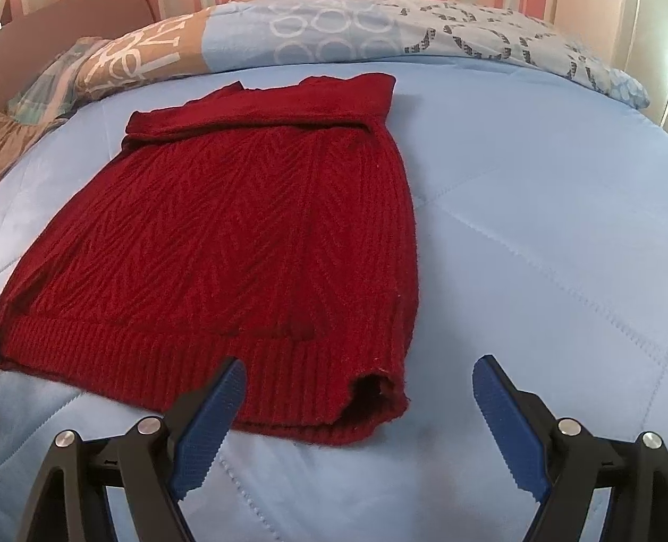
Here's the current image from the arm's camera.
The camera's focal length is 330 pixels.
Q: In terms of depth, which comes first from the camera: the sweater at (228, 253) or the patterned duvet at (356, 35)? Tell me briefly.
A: It looks like the sweater is nearer.
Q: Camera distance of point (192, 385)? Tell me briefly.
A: It's about 161 mm away.
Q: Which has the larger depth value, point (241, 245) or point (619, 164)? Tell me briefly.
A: Point (619, 164), by depth.
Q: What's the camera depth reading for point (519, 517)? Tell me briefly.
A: Estimated at 109 mm.
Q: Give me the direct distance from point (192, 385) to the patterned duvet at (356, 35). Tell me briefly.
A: About 761 mm apart.
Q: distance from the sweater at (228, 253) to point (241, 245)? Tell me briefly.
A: About 11 mm apart.
